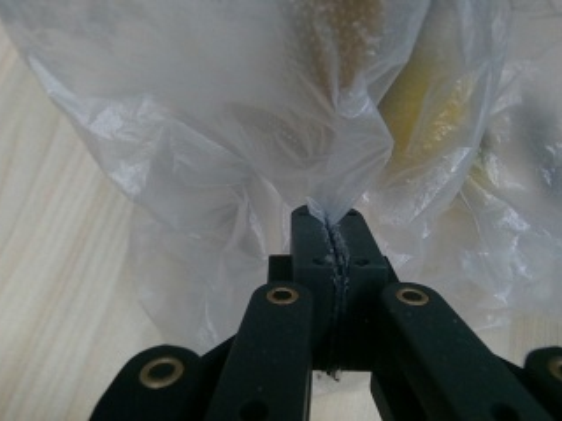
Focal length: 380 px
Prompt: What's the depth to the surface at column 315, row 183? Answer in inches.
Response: 5.2

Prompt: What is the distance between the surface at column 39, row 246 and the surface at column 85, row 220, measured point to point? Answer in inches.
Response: 1.0

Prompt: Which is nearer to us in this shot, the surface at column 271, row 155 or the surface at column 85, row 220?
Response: surface at column 271, row 155

